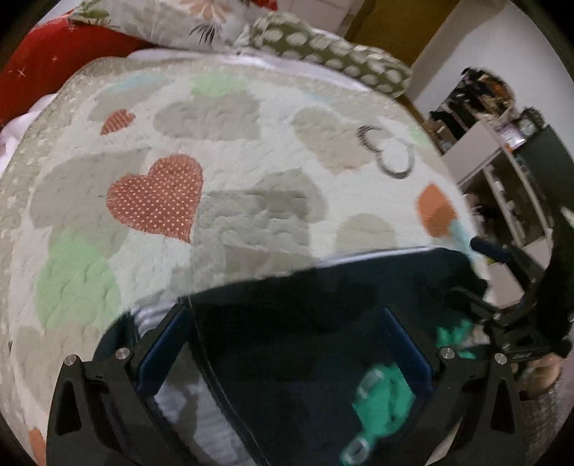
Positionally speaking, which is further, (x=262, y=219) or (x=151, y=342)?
(x=262, y=219)

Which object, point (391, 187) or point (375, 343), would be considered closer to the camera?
point (375, 343)

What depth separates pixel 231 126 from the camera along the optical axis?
215 millimetres

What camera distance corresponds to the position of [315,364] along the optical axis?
0.435 feet

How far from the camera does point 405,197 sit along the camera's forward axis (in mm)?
258

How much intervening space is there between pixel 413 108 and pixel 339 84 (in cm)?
250.2

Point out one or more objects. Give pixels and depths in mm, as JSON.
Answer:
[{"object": "heart-patterned quilt", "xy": [215, 172], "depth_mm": 186}]

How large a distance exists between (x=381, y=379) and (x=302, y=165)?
0.700ft

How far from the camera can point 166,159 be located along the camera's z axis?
176 millimetres

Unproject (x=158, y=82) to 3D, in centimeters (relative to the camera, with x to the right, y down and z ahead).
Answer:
(-18.0, -22.6, 21.4)

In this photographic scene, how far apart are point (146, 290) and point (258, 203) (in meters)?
0.115

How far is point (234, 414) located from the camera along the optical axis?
10.2 centimetres

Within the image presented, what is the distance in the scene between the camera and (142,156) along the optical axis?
169mm

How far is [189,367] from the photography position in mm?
115

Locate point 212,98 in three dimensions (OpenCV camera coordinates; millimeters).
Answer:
(-91, -180, 225)

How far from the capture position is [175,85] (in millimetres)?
217

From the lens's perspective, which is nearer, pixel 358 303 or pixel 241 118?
pixel 358 303

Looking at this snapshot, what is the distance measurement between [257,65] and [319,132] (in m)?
0.218
